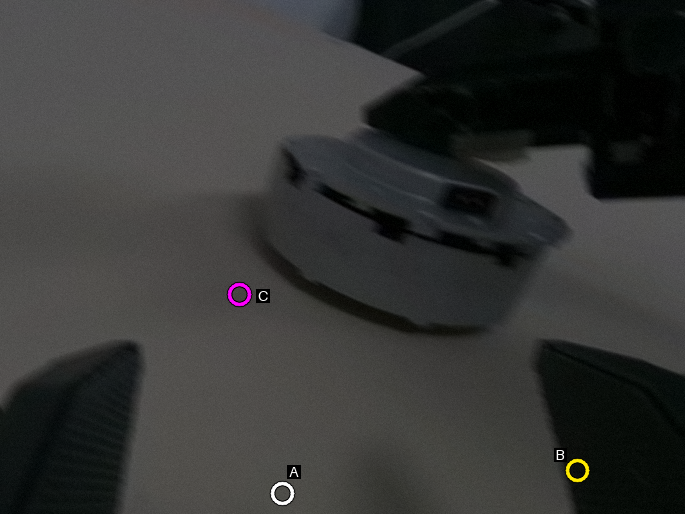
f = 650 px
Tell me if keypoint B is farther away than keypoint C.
no

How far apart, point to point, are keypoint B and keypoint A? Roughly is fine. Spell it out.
six centimetres

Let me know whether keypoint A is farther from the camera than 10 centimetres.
yes

